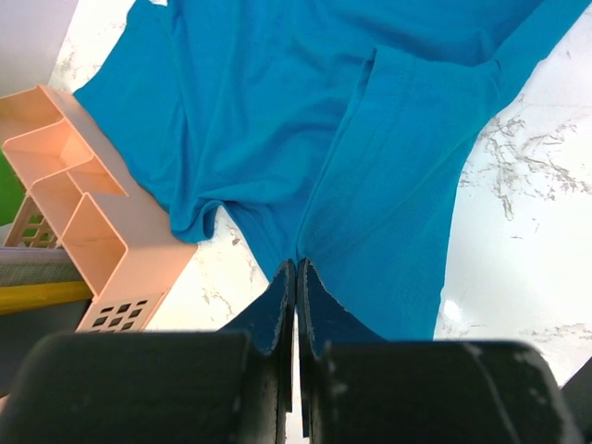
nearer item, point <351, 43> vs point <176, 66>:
Point <351, 43>
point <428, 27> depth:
283 mm
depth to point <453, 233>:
276 mm
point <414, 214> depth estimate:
228 mm
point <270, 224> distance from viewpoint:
348 mm
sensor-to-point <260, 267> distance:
342 mm
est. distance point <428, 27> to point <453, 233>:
163 mm
